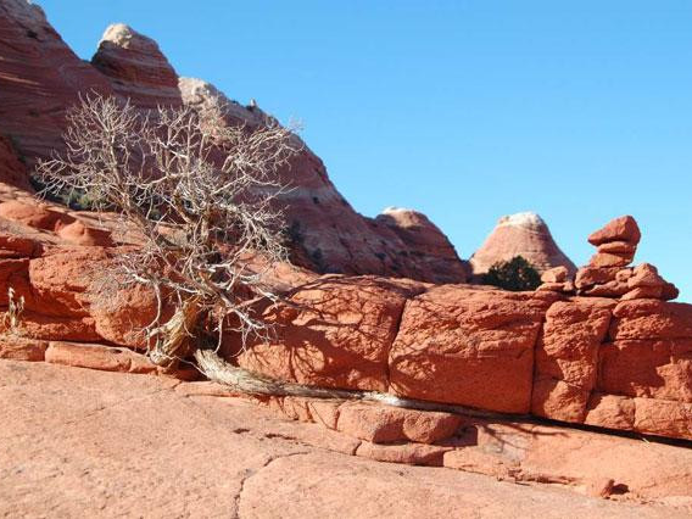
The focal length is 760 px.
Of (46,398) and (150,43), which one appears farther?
(150,43)

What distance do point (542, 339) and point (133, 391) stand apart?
17.8ft

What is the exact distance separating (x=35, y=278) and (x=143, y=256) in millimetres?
1576

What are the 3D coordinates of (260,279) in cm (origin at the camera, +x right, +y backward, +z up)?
(-121, -1080, -28)

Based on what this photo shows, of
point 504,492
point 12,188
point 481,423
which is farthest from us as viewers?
point 12,188

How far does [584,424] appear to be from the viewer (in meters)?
10.0

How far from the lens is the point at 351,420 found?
380 inches

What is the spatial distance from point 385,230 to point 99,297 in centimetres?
2571

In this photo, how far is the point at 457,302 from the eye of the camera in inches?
409

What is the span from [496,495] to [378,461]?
5.42ft

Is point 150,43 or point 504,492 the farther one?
point 150,43

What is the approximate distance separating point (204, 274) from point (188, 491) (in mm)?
3803

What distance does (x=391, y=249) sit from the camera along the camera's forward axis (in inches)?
1335

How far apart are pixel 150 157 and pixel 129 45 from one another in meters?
7.74

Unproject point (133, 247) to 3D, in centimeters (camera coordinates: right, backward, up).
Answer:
(-325, -1174, 18)

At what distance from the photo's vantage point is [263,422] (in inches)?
380

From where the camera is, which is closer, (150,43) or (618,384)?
(618,384)

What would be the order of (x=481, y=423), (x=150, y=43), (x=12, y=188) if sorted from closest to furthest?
(x=481, y=423), (x=12, y=188), (x=150, y=43)

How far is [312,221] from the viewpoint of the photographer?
31617mm

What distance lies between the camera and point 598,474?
9.09 metres

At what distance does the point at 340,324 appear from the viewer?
34.6 ft

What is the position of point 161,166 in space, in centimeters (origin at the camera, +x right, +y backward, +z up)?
(-265, -1099, 134)

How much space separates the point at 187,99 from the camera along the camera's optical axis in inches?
1333
